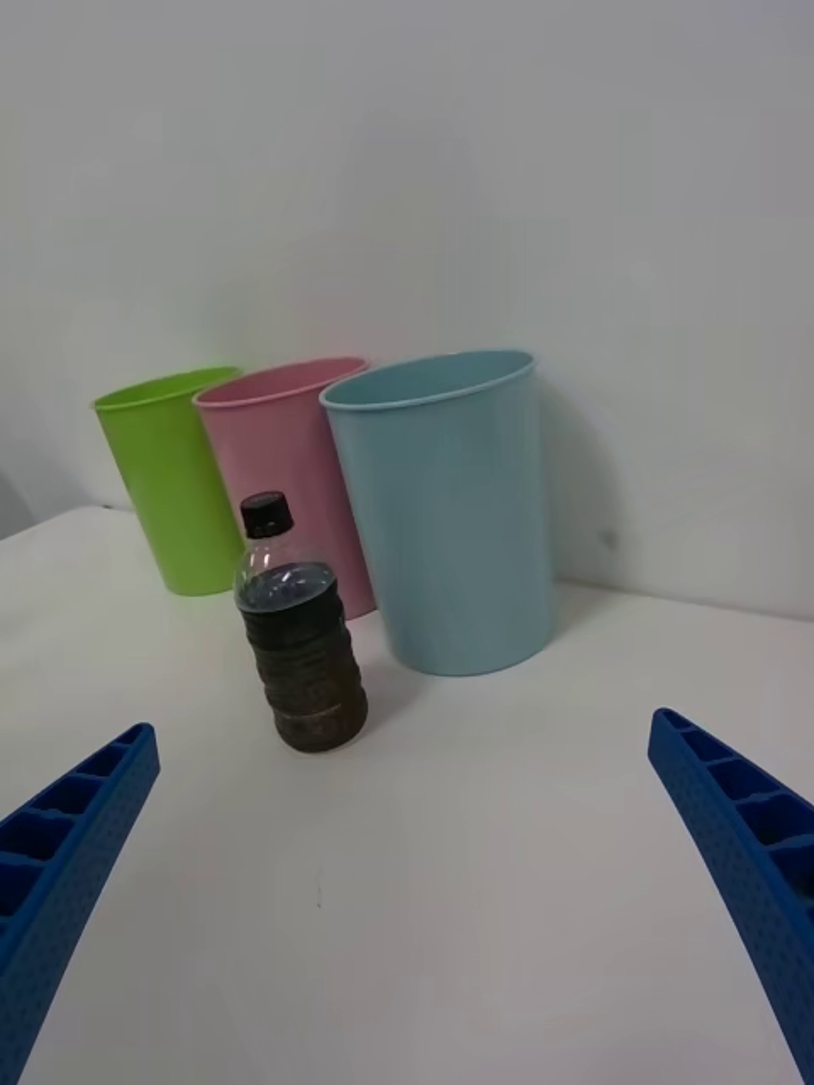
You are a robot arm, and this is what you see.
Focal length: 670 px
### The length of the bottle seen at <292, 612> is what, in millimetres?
184 millimetres

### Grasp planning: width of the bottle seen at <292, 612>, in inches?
2.5 inches

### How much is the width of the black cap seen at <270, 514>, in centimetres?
3.0 centimetres

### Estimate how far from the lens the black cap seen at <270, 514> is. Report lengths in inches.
16.4 inches

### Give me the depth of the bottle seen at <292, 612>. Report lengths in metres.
0.423 metres

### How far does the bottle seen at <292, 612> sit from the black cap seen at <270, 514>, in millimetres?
64 millimetres

